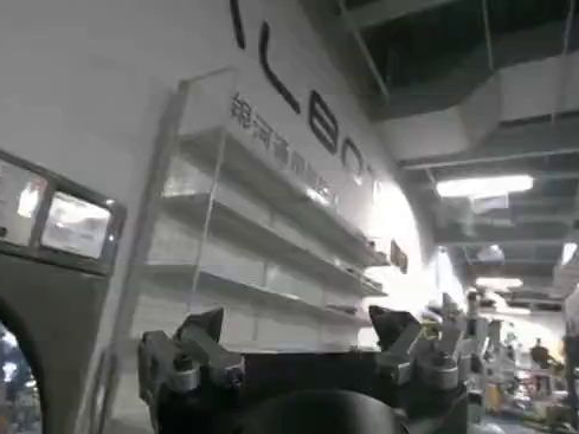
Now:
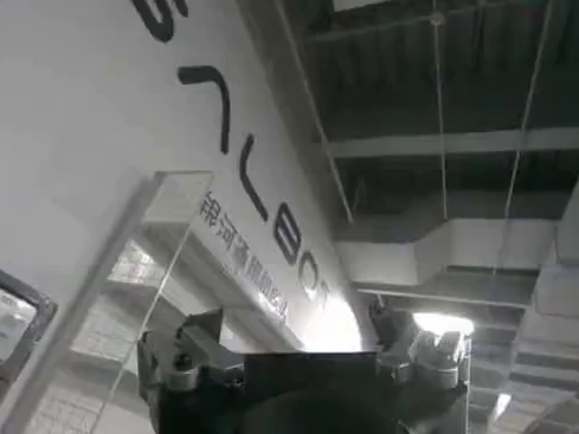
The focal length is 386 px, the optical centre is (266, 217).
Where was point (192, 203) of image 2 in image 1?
[222, 109]
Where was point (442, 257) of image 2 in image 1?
[492, 114]
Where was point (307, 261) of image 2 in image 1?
[348, 148]
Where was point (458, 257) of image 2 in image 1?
[510, 110]
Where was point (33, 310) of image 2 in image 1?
[107, 213]
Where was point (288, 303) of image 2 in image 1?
[337, 192]
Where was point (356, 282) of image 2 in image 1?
[403, 159]
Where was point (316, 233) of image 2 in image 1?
[353, 116]
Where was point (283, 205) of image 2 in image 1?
[313, 93]
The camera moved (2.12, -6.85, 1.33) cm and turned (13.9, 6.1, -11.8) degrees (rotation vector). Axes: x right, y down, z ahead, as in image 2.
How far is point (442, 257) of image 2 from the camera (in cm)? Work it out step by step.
In image 1: (492, 114)
Lens distortion: small
Without the rotation = (492, 114) rotated by (-13.9, -6.1, 11.8) degrees = (442, 253)
Parallax in y = 253 − 257 = -4 px, too small to triangulate
Estimated depth ≈ 519.7 cm
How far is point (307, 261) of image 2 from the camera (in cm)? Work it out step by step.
In image 1: (348, 148)
Lens distortion: small
Without the rotation = (348, 148) rotated by (-13.9, -6.1, 11.8) degrees = (308, 256)
Parallax in y = 256 − 261 = -5 px, too small to triangulate
Estimated depth ≈ 408.4 cm
